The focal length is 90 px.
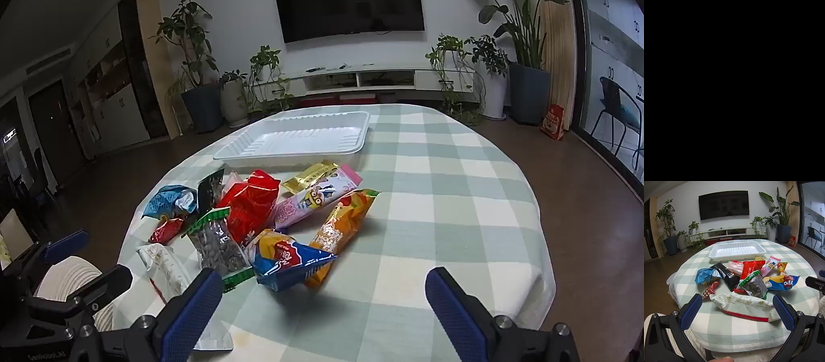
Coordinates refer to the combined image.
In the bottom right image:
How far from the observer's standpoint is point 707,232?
2.026m

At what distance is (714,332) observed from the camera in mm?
155

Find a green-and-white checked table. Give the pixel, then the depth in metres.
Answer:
(788,259), 0.383 metres

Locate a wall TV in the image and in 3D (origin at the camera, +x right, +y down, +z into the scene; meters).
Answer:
(724, 204), at (-0.285, -1.766, 1.766)

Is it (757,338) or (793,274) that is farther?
(793,274)

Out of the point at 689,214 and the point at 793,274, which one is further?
the point at 689,214

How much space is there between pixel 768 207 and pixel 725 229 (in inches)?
56.40

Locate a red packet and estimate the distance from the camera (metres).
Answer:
(751, 267), 0.261 metres

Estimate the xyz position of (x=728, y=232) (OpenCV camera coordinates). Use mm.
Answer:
(-167, -1050, 2172)

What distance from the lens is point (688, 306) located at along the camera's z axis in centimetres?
7.8

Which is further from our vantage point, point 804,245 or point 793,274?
point 804,245

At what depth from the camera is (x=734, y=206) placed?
6.012 feet

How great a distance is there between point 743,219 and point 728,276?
235.3 cm

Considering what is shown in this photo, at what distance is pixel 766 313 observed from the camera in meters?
0.168

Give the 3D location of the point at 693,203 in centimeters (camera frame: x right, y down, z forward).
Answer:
(-113.5, -184.4, 158.7)

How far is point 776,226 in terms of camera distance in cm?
189.2

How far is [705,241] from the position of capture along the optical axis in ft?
7.225

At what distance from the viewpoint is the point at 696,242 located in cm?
209.4

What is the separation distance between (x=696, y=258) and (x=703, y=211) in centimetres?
212.0

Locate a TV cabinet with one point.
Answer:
(731, 232)

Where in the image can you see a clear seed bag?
[754, 285]

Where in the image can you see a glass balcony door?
(823, 222)

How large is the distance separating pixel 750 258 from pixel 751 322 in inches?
11.44
